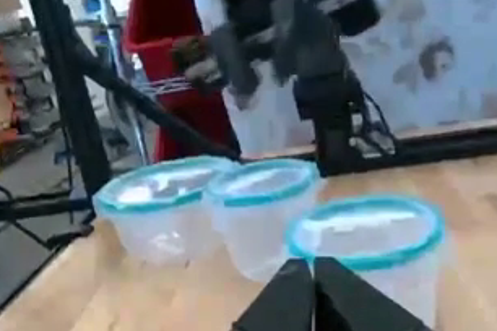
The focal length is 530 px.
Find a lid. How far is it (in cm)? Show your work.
Position in the image: (257, 184)
Edges: (210, 196), (317, 169)
Apparent size = sqrt((317 - 210)^2 + (196 - 169)^2) = 110 px
Real size ≈ 10.3 cm
Distance from the camera = focal length * real size / apparent size = 530 * 10.3 / 110 = 49.6 cm
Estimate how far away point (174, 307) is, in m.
0.46
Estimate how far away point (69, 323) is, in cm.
46.9
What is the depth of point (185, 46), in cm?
47.7
